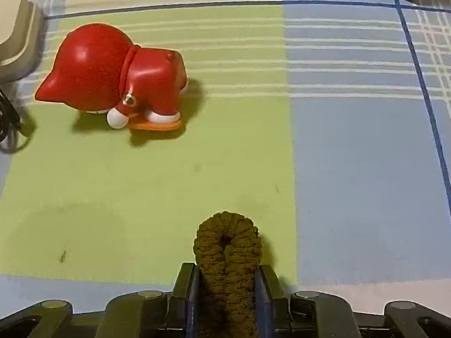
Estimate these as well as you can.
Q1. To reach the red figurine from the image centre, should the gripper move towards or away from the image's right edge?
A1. away from

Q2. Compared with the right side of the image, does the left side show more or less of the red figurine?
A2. more

